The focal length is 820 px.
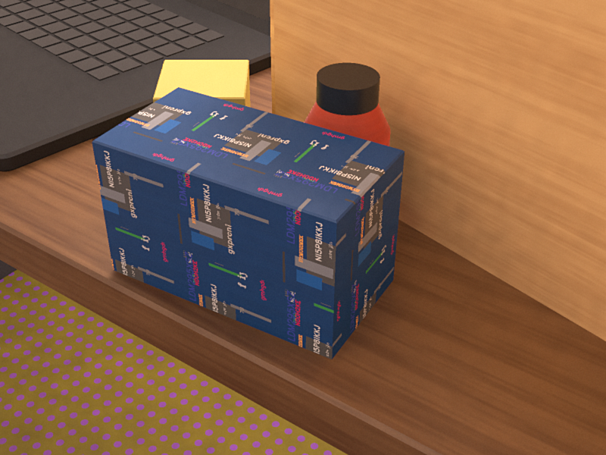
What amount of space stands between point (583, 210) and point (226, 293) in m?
0.162

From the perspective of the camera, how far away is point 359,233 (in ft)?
1.133

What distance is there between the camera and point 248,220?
34.4cm

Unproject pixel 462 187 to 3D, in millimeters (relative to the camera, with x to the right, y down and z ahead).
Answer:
(79, -20, 405)

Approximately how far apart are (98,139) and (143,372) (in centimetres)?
119.2

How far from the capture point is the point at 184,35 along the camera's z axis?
62.6cm

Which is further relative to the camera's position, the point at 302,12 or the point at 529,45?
the point at 302,12

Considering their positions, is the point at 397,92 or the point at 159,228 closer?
the point at 159,228

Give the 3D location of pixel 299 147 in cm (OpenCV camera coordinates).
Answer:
(-0.2, -3.6, 36.6)

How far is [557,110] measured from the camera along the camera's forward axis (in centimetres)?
34.5

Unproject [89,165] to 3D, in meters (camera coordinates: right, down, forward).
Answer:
(-0.129, -0.037, 0.496)

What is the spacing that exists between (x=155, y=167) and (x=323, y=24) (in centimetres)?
13.6

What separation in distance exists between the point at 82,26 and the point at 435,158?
35.1 cm

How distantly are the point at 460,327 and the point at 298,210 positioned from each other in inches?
4.19

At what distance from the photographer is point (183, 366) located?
1518 millimetres

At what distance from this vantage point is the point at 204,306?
1.280ft

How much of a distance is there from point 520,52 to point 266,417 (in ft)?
3.789

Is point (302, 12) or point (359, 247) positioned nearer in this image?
point (359, 247)

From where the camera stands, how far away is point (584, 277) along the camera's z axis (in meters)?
0.369

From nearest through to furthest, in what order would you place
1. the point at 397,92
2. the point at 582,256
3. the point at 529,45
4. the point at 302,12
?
the point at 529,45 < the point at 582,256 < the point at 397,92 < the point at 302,12

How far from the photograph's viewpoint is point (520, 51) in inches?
13.70

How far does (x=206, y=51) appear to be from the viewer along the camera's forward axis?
605 millimetres

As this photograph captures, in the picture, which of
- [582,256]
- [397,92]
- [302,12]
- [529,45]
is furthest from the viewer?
[302,12]
